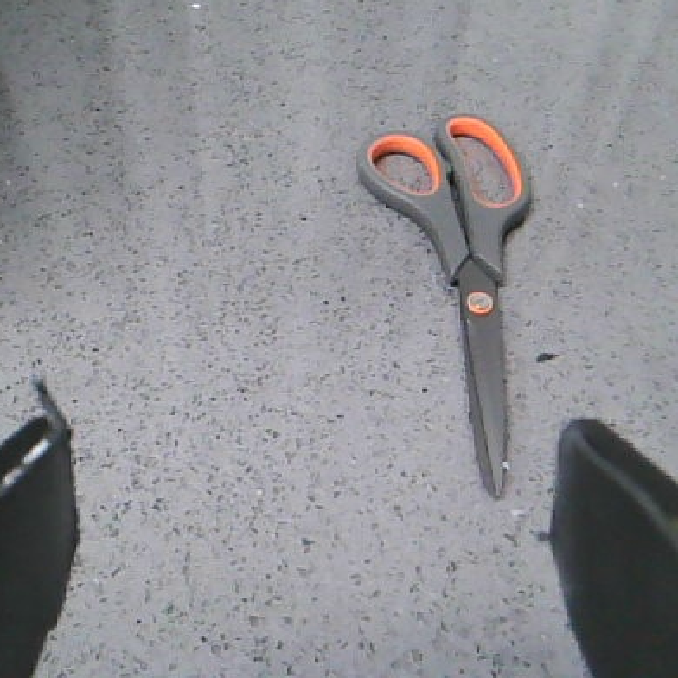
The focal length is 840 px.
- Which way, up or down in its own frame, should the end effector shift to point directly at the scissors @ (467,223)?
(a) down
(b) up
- a
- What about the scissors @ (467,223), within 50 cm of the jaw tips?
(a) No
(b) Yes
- b
